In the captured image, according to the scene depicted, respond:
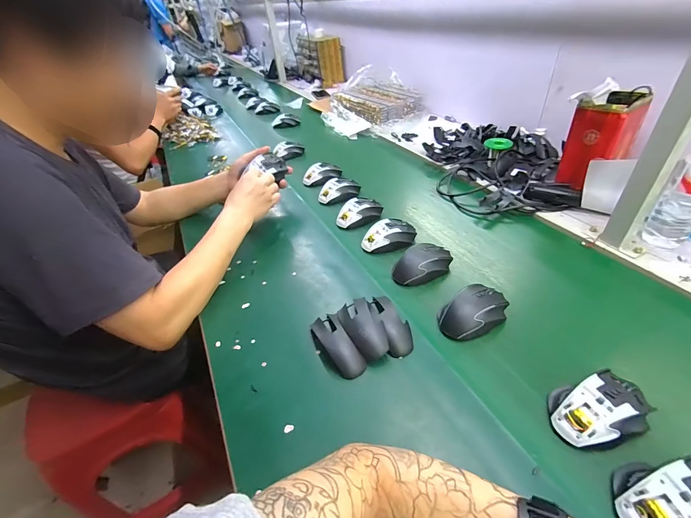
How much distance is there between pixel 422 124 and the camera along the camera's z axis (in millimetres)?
1171

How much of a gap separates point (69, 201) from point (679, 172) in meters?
0.903

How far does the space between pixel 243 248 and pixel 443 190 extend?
0.505m

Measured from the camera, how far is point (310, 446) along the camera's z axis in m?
0.389

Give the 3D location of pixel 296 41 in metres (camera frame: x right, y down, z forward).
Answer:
(-0.262, -1.175, 1.823)

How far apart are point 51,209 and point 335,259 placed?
42.0 centimetres

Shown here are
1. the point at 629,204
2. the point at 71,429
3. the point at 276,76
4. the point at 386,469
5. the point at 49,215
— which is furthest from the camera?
the point at 276,76

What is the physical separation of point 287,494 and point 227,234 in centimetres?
47.3

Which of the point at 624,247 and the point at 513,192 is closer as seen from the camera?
the point at 624,247

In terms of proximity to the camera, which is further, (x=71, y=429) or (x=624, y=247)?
(x=71, y=429)

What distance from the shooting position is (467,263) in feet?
1.997

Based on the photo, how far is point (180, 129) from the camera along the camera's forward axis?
1.350m

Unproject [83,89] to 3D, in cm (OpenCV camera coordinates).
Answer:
(-38.8, -25.0, 50.5)

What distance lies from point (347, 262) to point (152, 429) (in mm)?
638

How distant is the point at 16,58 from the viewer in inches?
17.03

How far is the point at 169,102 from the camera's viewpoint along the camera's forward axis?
1.222m

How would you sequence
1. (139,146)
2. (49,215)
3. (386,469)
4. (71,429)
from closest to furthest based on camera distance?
1. (386,469)
2. (49,215)
3. (71,429)
4. (139,146)

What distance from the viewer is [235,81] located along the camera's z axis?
6.524 feet

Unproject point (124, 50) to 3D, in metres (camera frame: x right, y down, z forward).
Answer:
(-0.335, -0.317, 0.519)

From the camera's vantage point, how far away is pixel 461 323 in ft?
1.558

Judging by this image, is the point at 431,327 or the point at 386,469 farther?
the point at 431,327

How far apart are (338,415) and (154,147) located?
1.223m

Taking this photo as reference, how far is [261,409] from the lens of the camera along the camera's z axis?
1.404 feet
